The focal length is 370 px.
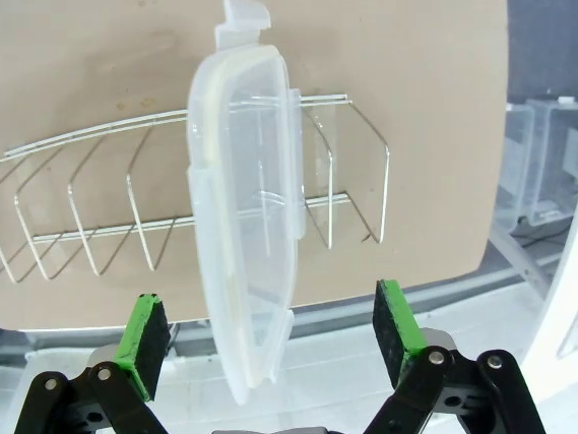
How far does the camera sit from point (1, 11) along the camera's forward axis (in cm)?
19.8

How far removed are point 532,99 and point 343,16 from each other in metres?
1.39

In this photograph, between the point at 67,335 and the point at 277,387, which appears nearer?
the point at 277,387

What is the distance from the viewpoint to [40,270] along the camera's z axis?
31.5 centimetres

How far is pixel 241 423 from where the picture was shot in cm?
121.4

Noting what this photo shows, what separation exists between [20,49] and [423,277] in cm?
44.4

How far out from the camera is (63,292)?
330 millimetres

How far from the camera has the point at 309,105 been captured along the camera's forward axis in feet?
0.91

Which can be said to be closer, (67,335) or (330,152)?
(330,152)

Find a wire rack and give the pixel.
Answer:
(95, 198)

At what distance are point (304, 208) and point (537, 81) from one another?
1.42 meters

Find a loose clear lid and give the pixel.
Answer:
(248, 219)

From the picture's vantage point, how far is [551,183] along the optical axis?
54.68 inches

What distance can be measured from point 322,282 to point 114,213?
208 millimetres

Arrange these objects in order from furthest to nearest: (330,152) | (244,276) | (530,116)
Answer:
1. (530,116)
2. (330,152)
3. (244,276)

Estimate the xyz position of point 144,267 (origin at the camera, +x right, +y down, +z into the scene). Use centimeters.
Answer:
(-13.5, 4.8, 32.8)

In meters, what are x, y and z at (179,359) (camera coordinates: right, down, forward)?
(-0.481, 0.629, 1.504)

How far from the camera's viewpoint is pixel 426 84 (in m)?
0.28

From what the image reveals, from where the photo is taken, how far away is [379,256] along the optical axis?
35.8 cm
